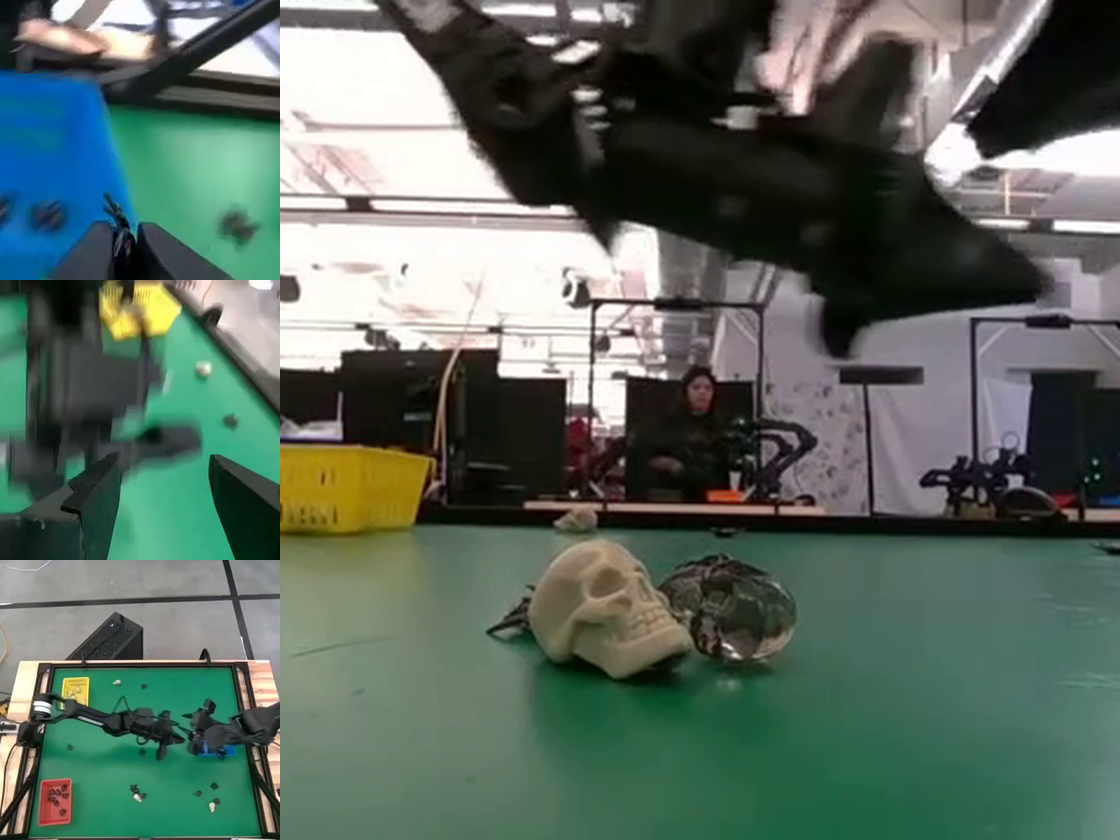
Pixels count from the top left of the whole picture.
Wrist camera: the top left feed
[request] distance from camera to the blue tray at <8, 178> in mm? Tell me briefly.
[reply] Its depth is about 289 mm.
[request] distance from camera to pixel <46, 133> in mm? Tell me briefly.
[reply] Its depth is about 320 mm.
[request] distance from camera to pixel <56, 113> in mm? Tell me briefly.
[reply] Its depth is about 311 mm.
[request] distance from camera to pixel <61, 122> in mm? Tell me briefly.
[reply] Its depth is about 316 mm.
